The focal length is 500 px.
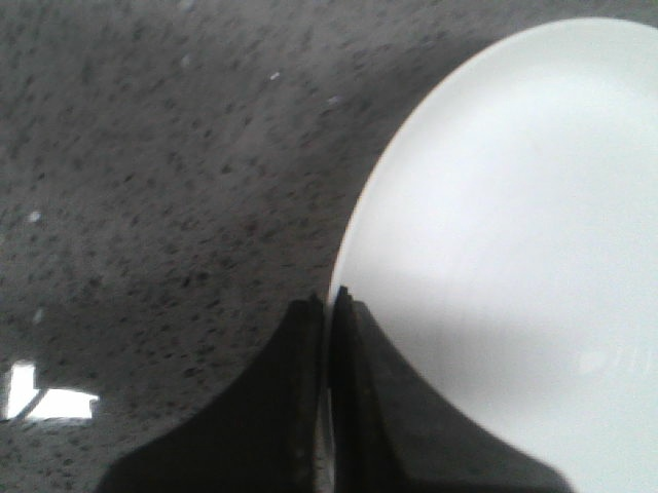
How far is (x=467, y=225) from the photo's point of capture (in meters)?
0.163

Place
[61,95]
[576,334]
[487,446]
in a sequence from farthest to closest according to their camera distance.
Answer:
[576,334]
[61,95]
[487,446]

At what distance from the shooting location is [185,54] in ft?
0.531

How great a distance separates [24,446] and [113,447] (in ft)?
0.079

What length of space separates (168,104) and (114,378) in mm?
85

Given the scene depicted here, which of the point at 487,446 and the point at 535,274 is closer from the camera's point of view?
the point at 487,446

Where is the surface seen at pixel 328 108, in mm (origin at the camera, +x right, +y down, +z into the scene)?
(0, -40, 173)

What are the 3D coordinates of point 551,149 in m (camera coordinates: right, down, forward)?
(0.074, -0.025, 0.169)

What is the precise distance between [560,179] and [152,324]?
14.0 cm

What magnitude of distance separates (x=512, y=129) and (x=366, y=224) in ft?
0.195

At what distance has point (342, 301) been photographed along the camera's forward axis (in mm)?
124

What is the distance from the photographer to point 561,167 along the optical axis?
0.170m

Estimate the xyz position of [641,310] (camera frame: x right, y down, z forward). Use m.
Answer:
(0.109, 0.031, 0.179)

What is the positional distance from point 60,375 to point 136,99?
0.280 feet

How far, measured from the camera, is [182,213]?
15.9 cm

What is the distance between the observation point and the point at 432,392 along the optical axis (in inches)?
3.20

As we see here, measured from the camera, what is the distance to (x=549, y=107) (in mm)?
169

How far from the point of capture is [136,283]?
0.154m

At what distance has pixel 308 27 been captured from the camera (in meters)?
0.173

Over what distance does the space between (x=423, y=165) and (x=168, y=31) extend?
0.299 feet

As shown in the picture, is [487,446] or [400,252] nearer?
[487,446]

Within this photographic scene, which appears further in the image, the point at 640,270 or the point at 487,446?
the point at 640,270

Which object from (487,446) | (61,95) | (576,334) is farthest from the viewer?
(576,334)
